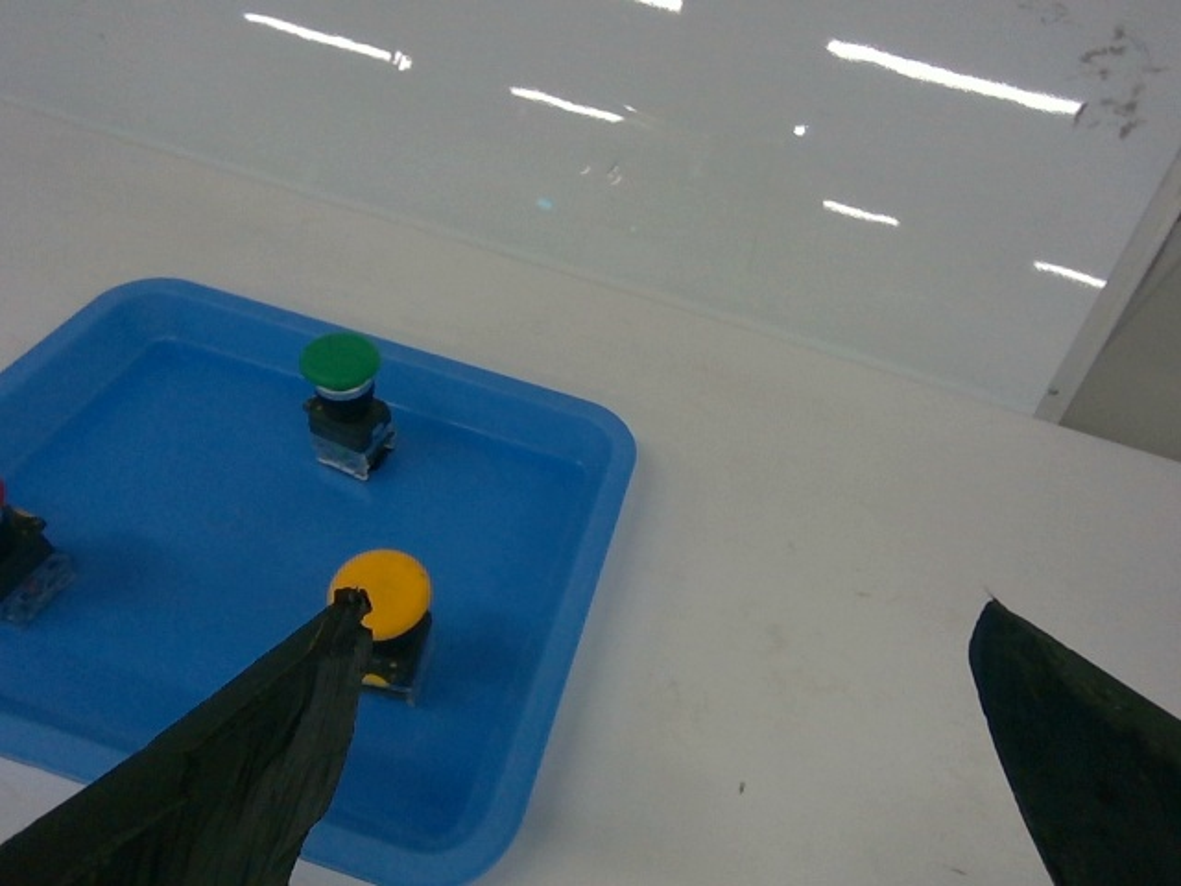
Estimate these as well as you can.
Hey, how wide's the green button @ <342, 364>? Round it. 4 cm
